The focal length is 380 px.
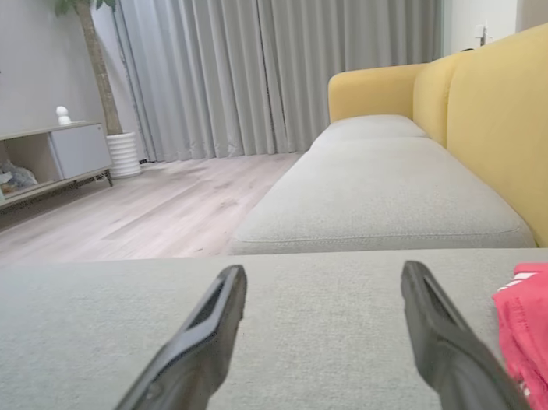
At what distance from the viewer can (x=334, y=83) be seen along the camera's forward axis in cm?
286.5

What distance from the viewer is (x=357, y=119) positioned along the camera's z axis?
98.49 inches

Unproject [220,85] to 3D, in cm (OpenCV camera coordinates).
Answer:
(-49.7, -112.5, 388.6)

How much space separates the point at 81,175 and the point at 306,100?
201.7 centimetres

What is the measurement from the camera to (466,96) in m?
1.21

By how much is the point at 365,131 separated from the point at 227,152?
2347 millimetres

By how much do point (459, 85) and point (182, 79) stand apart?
10.299ft

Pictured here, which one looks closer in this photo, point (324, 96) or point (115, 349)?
point (115, 349)

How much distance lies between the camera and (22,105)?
2.85 meters

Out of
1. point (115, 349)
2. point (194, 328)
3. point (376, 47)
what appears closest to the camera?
point (194, 328)

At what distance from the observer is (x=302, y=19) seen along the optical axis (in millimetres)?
3543

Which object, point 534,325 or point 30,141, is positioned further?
point 30,141

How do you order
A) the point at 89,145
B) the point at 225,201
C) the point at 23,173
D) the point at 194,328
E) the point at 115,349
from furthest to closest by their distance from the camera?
the point at 89,145 > the point at 23,173 > the point at 225,201 > the point at 115,349 > the point at 194,328

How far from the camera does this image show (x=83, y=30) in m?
3.29

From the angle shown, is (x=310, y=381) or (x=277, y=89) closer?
(x=310, y=381)

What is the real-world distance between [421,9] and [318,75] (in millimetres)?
1019

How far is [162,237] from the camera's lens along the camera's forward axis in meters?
1.84

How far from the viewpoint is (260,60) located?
3728mm

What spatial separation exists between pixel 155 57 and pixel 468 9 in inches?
110.51

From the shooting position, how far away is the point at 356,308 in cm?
33.5

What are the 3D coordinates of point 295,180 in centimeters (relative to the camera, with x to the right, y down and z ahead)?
(5.6, -6.3, 100.7)

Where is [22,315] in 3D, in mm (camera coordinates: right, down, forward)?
(-268, 119, 429)

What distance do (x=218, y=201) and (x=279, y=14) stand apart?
6.852ft
